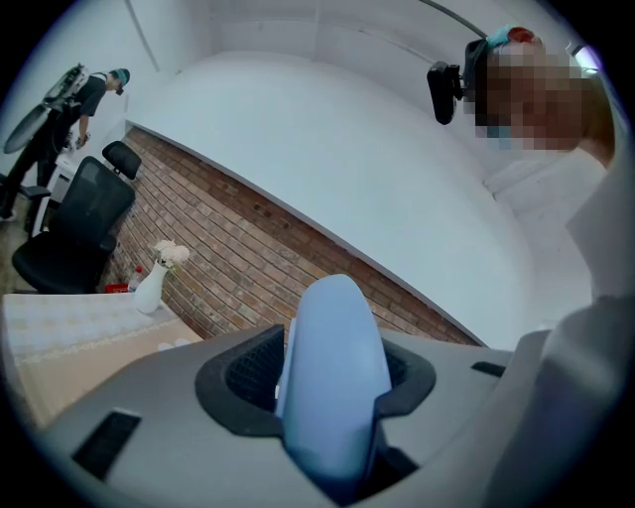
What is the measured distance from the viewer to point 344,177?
0.714 metres

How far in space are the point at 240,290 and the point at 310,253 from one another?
1.305 feet

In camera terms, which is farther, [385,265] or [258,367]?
[385,265]

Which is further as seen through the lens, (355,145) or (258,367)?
(355,145)

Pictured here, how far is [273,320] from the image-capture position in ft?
2.238

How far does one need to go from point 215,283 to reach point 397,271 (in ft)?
2.988

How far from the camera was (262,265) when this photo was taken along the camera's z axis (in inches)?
28.56

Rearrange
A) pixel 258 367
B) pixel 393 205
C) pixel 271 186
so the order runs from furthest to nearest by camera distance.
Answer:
pixel 393 205, pixel 271 186, pixel 258 367

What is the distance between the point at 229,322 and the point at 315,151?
1.001 m

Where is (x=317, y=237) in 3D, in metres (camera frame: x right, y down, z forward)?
(0.001, -0.077, 0.790)

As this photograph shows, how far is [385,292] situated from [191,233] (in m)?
1.146

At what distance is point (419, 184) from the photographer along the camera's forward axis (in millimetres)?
759

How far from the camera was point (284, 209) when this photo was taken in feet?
2.610

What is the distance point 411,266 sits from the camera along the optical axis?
68.9 cm

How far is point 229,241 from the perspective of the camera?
725mm

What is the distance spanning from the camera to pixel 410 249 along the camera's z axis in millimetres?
699

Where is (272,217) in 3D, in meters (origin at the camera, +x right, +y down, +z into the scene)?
(-0.239, -0.185, 0.778)
